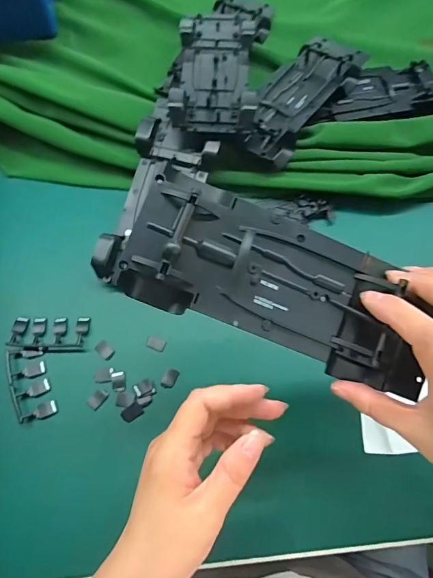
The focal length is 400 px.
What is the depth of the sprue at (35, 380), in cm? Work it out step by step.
Opposite edges: (19, 348), (39, 420)
Physical size ≈ 6.2 cm
Size in pixels = √((39 − 19)² + (420 − 348)²) = 75 px
Depth = focal length × physical size / size in pixels = 400 × 6.2 / 75 = 33.1 cm
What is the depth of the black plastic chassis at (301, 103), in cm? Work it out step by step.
Opposite edges: (341, 44), (250, 152)
Physical size ≈ 14.8 cm
Size in pixels = √((341 − 250)² + (152 − 44)²) = 141 px
Depth = focal length × physical size / size in pixels = 400 × 14.8 / 141 = 42.0 cm
